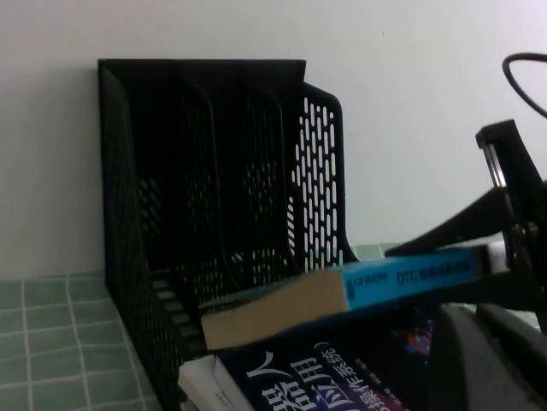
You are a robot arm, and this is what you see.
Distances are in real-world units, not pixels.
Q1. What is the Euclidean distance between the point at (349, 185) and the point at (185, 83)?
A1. about 31 centimeters

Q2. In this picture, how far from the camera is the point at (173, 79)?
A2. about 56 centimeters

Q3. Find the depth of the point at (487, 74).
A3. about 76 centimeters

